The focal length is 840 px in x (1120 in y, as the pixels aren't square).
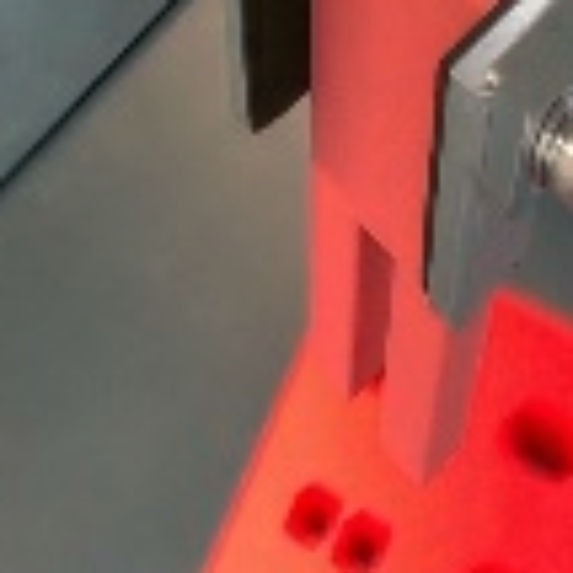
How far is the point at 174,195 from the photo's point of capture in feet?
1.72

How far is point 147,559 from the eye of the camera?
1.446 ft

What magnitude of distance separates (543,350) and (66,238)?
0.29 m

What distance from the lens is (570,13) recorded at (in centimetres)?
10.4

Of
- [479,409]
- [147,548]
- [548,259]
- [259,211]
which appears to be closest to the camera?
[479,409]

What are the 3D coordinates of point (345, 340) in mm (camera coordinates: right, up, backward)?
(14, -9, -189)

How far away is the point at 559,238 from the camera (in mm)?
478

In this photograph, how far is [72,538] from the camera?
450 millimetres

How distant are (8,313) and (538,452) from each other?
0.31 meters

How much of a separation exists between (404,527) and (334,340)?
0.20 metres

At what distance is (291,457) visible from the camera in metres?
0.40

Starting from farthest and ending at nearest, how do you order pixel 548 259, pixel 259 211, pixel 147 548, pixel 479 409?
pixel 259 211, pixel 548 259, pixel 147 548, pixel 479 409

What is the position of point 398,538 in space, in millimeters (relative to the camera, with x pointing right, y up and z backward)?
(52, -86, -377)

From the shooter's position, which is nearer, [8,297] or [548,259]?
[548,259]

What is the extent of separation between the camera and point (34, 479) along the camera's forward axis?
466 millimetres

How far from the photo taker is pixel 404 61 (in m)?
0.13

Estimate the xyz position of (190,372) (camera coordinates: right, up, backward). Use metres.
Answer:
(-0.054, -0.037, -0.478)

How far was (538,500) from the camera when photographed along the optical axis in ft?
1.23

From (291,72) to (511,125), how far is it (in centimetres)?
5.8

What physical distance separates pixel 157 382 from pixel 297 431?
108mm

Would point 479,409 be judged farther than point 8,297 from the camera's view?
No

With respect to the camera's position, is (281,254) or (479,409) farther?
(281,254)

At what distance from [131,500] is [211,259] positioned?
0.12 m
